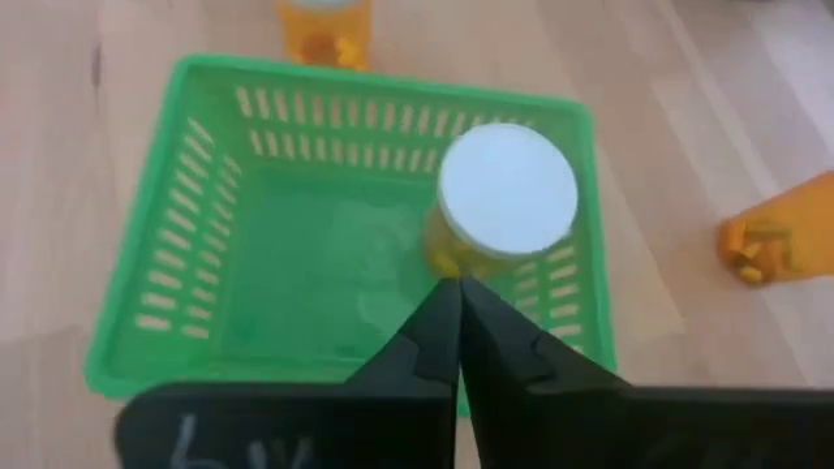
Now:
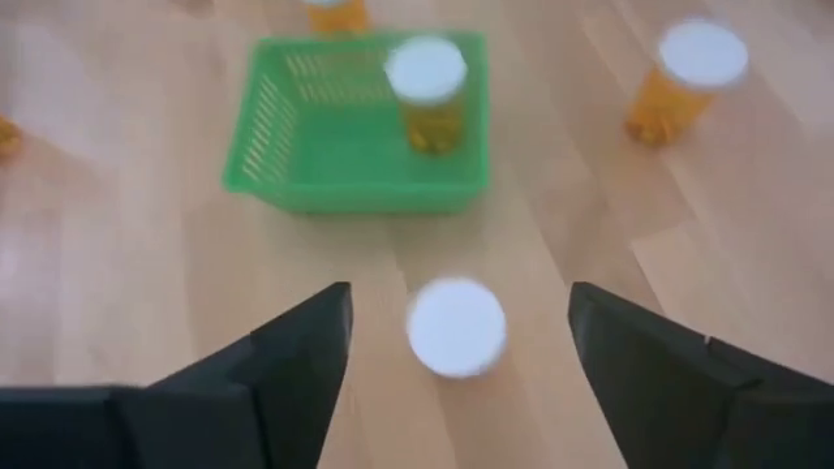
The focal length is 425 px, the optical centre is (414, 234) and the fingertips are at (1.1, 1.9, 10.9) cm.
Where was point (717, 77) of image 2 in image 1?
out of view
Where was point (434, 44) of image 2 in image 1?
[522, 137]
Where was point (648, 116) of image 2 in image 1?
[752, 246]
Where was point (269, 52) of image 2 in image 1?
[206, 76]
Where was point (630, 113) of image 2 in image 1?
[727, 236]
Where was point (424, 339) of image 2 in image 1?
out of view
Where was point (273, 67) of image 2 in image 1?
[210, 101]
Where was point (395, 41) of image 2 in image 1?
[437, 97]
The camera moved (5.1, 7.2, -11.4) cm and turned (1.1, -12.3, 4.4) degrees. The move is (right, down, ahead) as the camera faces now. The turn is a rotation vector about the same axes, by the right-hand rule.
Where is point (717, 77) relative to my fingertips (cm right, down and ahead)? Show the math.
In image 1: out of view, so can't triangulate
Depth ~ 22.3 cm
Right of the camera ~ 16.1 cm
Down from the camera ~ -8.3 cm
Offset = (right, down, depth) - fingertips = (16.1, -8.3, 22.3) - (1.1, 1.9, 10.9) = (15.0, -10.2, 11.4) cm
Would the fingertips close on that exact spot? no
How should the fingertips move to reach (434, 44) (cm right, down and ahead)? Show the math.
In image 1: (522, 137)
Lens distortion: small
Corrected for the turn = (522, 137) rotated by (-1.1, 12.3, -4.4) degrees = (617, 126)
Disparity in x = 617 - 434 = 183 px
Pixels from centre = 617 - 414 = 203 px
Depth = (focal length * move right - pixels from centre * move ahead) / disparity = (425 * 5.1 - 203 * (-11.4)) / 183 = (2167.5 - (-2314.2)) / 183 = 4481.7 / 183 = 24.5 cm
Right of the camera = (x - centre x) * depth / focal length = (434 - 414) * 24.5 / 425 = 1.2 cm
Down from the camera = (y - centre y) * depth / focal length = (44 - 234) * 24.5 / 425 = -11.0 cm
Offset = (right, down, depth) - fingertips = (1.2, -11.0, 24.5) - (1.1, 1.9, 10.9) = (0.1, -12.9, 13.6) cm
Would the fingertips close on that exact spot? no
